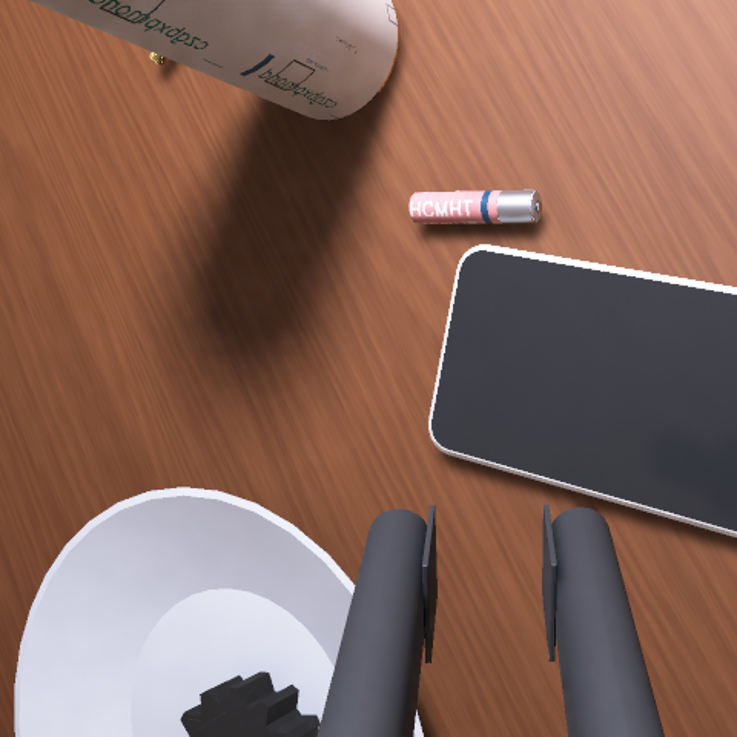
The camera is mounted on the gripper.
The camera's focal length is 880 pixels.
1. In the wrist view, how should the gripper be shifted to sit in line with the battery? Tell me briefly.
Slide 0.4 cm to the left and 4.8 cm up.
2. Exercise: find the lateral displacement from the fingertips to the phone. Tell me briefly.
Close to 5.8 cm to the right.
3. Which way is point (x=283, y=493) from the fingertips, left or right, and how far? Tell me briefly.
Just about 7.7 cm to the left.
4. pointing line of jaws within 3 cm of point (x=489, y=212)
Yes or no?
No.
